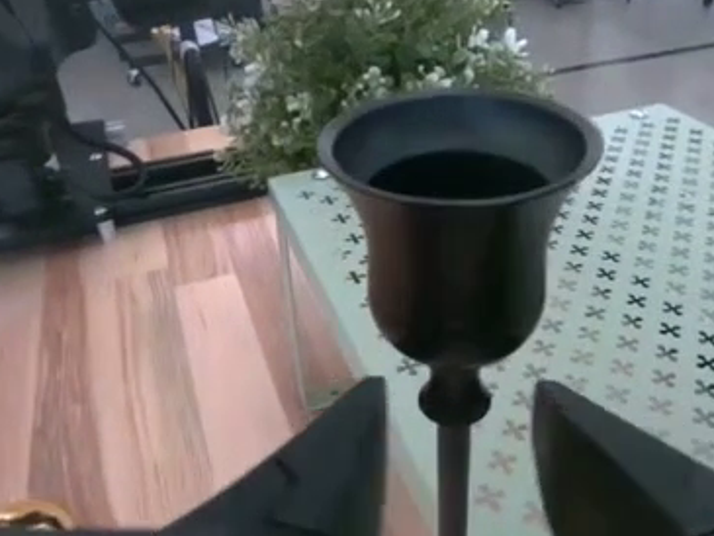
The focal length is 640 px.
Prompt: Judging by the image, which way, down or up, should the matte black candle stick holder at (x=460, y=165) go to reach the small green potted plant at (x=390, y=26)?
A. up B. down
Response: A.

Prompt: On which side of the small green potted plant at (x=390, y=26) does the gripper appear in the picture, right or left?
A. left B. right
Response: B.

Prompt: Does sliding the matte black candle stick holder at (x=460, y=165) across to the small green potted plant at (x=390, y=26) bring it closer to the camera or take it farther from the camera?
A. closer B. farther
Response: B.

